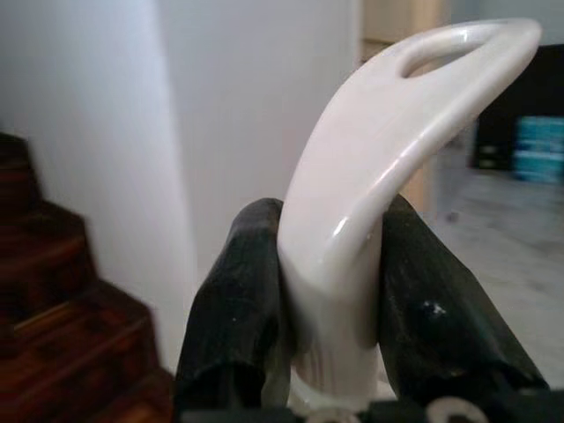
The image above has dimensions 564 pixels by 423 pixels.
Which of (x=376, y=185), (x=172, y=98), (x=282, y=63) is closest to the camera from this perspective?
(x=376, y=185)

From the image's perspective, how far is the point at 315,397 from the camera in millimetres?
76

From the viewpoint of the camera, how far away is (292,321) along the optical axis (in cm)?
6.7

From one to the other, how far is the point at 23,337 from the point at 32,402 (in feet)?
0.502

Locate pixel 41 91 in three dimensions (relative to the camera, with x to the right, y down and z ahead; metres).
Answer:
(-0.556, -0.272, 0.827)

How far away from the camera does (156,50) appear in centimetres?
52.3

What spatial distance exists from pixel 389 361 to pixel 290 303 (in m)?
0.020

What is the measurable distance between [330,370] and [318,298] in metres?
0.021

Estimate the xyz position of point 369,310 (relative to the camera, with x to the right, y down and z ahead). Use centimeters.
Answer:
(1.7, 1.9, 6.7)

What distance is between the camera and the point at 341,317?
0.212 ft

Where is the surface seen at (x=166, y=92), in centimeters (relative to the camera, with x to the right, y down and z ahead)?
(-17.7, -18.1, 55.5)

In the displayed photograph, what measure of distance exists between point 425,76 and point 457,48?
0.042ft

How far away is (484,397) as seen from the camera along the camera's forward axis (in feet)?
0.210

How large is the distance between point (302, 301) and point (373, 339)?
0.065 feet

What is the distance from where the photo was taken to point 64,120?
31.99 inches

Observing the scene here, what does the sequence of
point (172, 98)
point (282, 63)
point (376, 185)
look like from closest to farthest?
point (376, 185)
point (172, 98)
point (282, 63)

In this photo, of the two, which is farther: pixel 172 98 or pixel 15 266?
pixel 15 266

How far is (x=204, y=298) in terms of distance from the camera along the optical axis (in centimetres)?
5.7

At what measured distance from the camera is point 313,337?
6.7 cm

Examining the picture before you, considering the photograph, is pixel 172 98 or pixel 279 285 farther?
pixel 172 98

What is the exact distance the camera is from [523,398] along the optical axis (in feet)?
0.197

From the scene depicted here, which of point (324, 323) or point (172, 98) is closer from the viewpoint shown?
point (324, 323)

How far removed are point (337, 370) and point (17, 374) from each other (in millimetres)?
948
